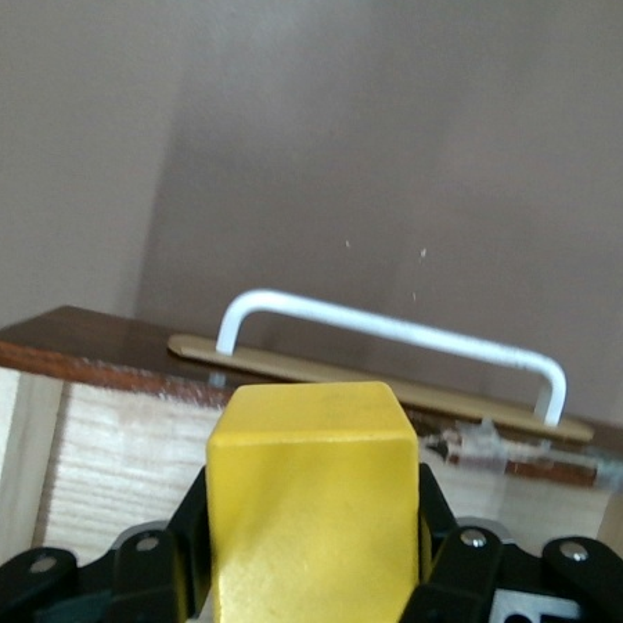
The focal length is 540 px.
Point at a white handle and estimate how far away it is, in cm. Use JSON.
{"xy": [260, 298], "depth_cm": 23.1}
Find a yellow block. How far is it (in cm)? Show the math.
Location: (313, 494)
Edges: (208, 502), (417, 502)
Apparent size = 417 - 208 = 209 px
True size ~ 5.1 cm
Depth = focal length * true size / apparent size = 540 * 5.1 / 209 = 13.2 cm
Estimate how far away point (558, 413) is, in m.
0.259
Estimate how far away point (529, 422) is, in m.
0.251
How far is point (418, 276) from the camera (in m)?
0.389
